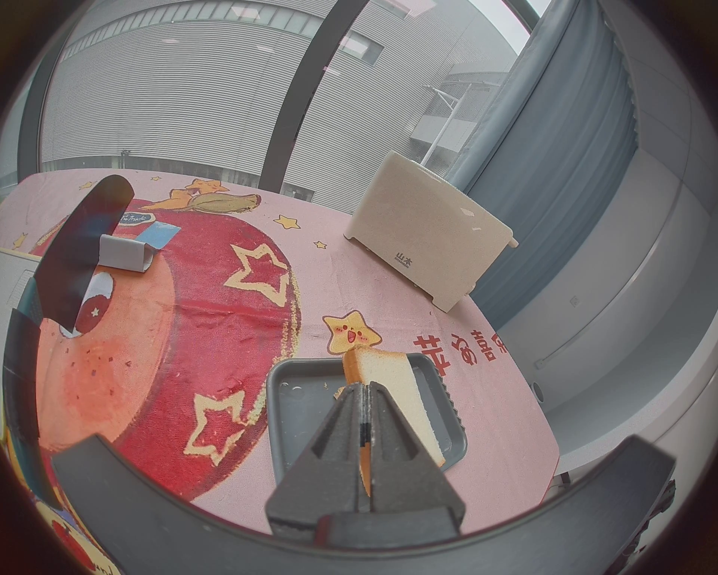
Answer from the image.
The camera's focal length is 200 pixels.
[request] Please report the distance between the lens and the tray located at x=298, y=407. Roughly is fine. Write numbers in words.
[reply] twelve centimetres
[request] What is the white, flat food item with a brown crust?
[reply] A slice of bread.
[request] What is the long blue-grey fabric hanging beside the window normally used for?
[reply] It is normally used to cover the window and block out light.
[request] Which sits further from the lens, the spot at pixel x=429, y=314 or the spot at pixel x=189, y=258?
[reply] the spot at pixel x=429, y=314
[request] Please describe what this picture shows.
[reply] A black gripper is positioned at a slice of bread over a grey tray on a table with a colourful cartoon-patterned cover, with a cream-coloured appliance, a blue-grey curtain and a large window beyond.
